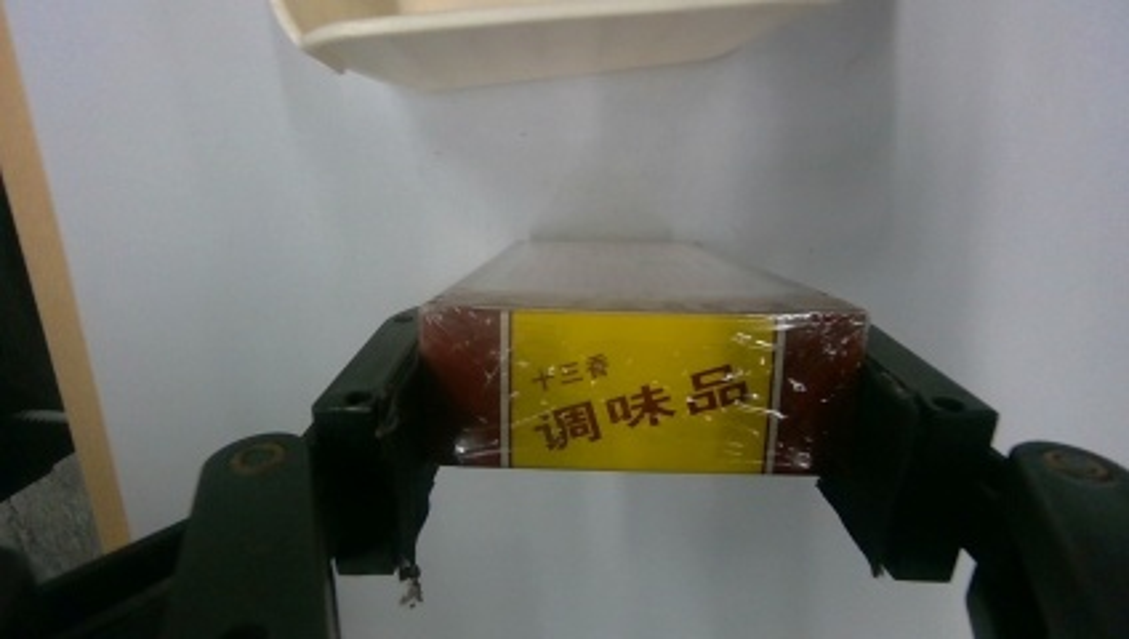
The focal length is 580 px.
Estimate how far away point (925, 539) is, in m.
0.072
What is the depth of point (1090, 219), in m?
0.200
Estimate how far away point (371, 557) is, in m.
0.074
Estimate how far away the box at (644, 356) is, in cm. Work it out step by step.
Actual span: about 5.9 cm
Edges: (420, 350), (860, 362)
Span in pixels = sqrt((860 - 420)^2 + (362 - 350)^2) = 440 px
Distance = focal length * actual span / span in pixels = 580 * 5.9 / 440 = 7.8 cm
